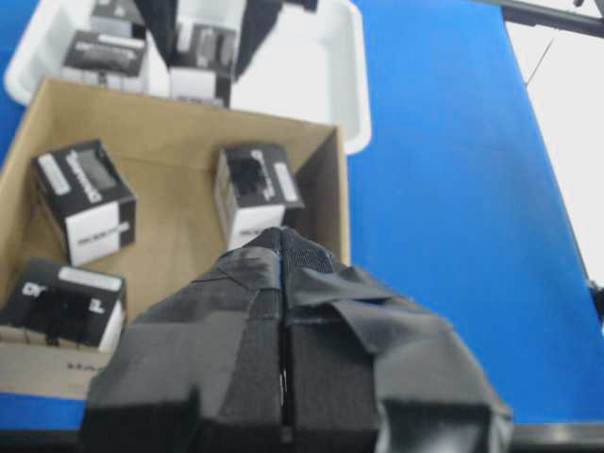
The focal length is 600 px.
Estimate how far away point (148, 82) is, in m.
0.50
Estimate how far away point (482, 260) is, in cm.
46.0
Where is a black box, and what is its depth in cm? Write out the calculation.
Location: (89, 200)
Endpoints: (68, 147), (109, 253)
Apparent span = sqrt((109 - 68)**2 + (253 - 147)**2) = 114 px
True span ~ 7.4 cm
Distance = focal length * true span / apparent span = 600 * 7.4 / 114 = 38.9 cm
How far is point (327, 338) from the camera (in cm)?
9.0
